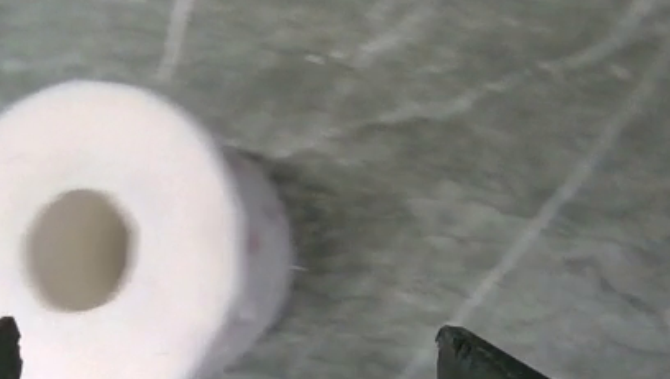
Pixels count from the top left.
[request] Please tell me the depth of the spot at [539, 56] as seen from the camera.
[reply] 33.1 cm
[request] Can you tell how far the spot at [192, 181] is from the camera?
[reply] 22.1 cm
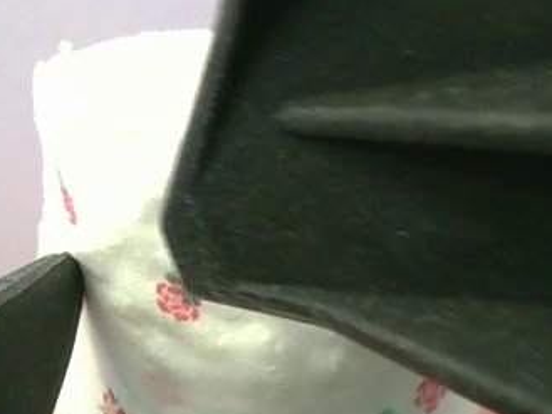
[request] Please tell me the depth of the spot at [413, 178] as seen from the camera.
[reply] 6.8 cm
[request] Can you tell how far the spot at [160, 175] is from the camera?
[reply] 13.0 cm
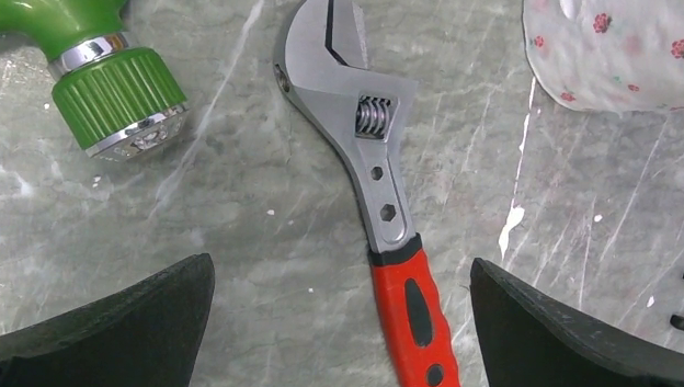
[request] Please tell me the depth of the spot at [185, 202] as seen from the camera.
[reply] 20.2 cm
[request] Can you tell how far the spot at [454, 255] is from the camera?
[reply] 26.9 cm
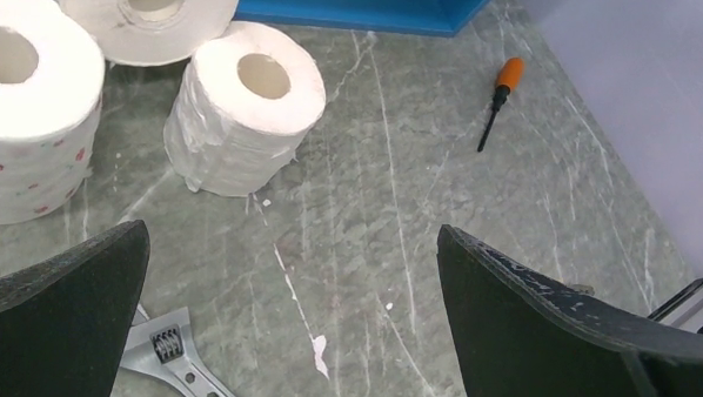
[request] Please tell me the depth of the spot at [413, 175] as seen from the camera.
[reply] 54.9 cm
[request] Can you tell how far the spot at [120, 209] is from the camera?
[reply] 37.3 cm
